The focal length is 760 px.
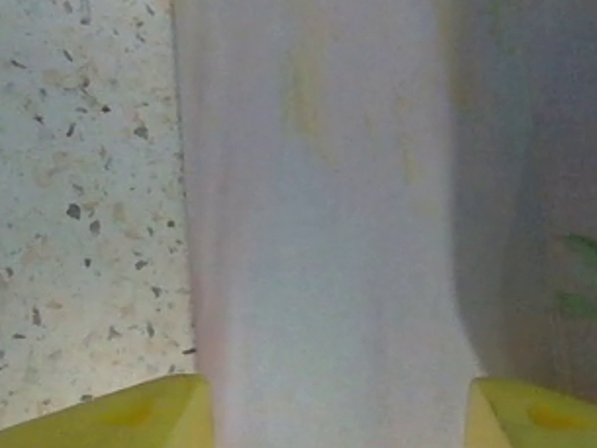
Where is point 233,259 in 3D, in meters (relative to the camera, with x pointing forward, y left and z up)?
(0.132, 0.011, -0.006)

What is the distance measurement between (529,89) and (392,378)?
0.149 feet

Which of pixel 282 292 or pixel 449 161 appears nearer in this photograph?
pixel 449 161

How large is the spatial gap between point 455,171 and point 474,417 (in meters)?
0.033

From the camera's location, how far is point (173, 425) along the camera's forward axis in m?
0.079

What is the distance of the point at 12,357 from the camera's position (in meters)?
0.118

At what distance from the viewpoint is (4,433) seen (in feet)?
0.258

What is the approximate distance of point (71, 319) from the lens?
125 millimetres

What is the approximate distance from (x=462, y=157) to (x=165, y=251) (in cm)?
6.0

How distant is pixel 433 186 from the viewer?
0.350 ft

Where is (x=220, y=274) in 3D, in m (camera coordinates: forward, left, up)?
(0.135, 0.013, -0.009)

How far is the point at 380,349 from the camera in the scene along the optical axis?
11.3 cm

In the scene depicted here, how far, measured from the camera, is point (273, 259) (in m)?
0.126

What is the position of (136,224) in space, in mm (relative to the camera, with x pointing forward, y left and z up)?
(136, 28, 0)

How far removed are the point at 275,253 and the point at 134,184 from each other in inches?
1.16

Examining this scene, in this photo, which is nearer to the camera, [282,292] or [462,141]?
[462,141]

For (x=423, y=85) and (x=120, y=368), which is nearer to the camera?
(x=423, y=85)

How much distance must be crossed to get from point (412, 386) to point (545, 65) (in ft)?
0.159

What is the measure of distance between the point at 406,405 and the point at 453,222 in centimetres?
2.7

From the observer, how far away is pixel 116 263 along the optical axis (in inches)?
5.21

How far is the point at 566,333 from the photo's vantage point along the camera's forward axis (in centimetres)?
9.5
